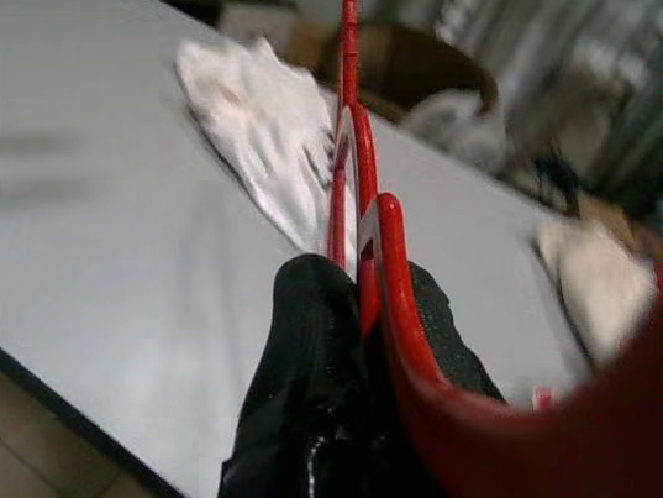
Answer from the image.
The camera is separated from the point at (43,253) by 29.7 cm.
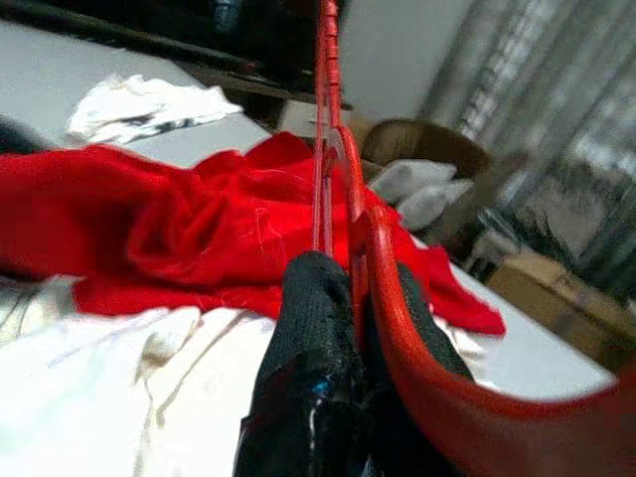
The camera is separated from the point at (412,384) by 6.4 cm.
